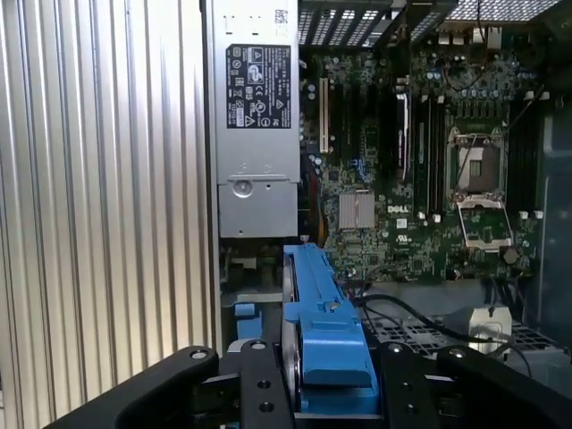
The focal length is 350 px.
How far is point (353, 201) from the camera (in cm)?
42.6
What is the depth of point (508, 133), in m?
0.439
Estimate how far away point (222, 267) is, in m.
0.296
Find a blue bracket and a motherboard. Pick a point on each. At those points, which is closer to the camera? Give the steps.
Blue bracket: at (336, 359), depth ≈ 10.0 cm
Motherboard: at (417, 198), depth ≈ 43.4 cm
Compare the depths: 10.0 < 43.4
Closer: blue bracket
